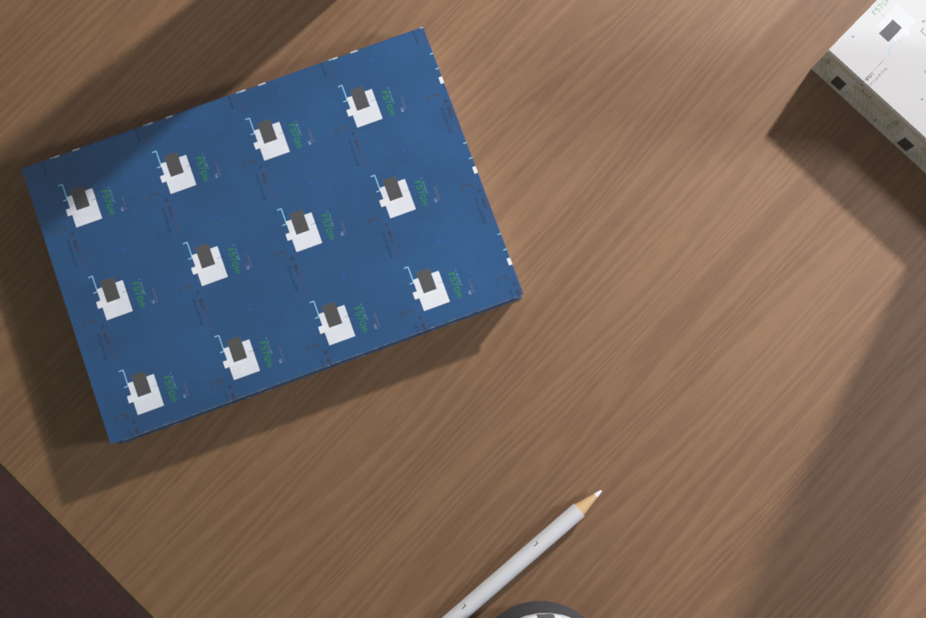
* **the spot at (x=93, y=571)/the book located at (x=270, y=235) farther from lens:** The spot at (x=93, y=571)
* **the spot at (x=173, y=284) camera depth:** 57.9 centimetres
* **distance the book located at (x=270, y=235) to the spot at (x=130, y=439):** 14.0 centimetres
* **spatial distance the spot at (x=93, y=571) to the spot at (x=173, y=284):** 74.1 centimetres
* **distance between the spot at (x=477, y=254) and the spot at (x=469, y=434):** 10.2 centimetres
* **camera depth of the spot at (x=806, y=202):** 60.2 centimetres
